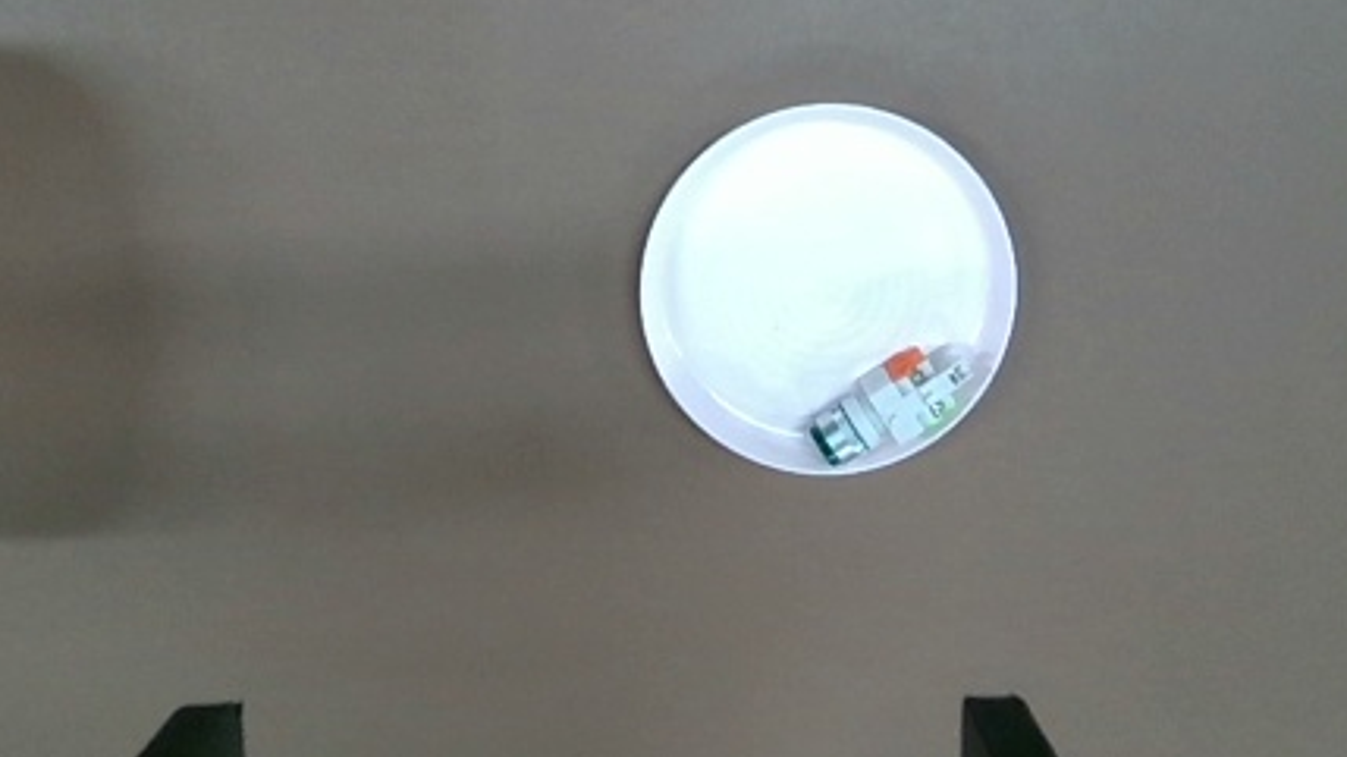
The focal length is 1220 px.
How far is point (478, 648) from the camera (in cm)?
64.8
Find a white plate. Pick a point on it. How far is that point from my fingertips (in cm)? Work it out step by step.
Where the fingertips would meet: at (605, 724), depth ≈ 16.4 cm
White plate: at (827, 243), depth ≈ 60.6 cm
Ahead = object depth - fingertip depth = 60.6 - 16.4 = 44.2 cm
Right of the fingertips ≈ 8.1 cm
Down from the fingertips ≈ -7.9 cm
Total distance = sqrt(ahead^2 + right^2 + down^2) = sqrt(44.2^2 + 8.1^2 + (-7.9)^2) = 45.6 cm
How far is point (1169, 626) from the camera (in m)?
0.64
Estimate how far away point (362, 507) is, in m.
0.64
